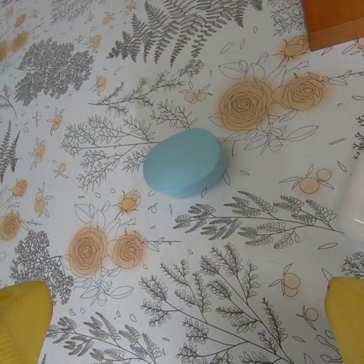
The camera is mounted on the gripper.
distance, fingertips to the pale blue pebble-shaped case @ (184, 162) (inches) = 5
